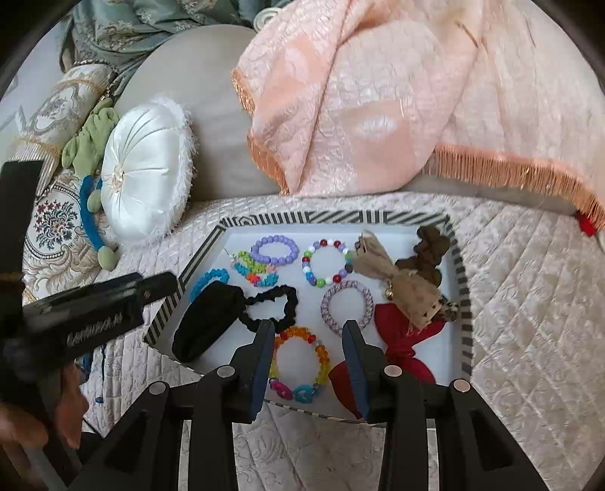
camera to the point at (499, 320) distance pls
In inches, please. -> 6.6 inches.
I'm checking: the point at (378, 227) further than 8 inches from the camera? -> Yes.
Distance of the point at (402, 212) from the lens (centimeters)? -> 25.3 centimeters.
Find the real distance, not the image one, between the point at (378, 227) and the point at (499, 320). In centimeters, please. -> 18.3 centimeters.
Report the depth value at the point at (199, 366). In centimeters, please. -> 22.0 centimeters.
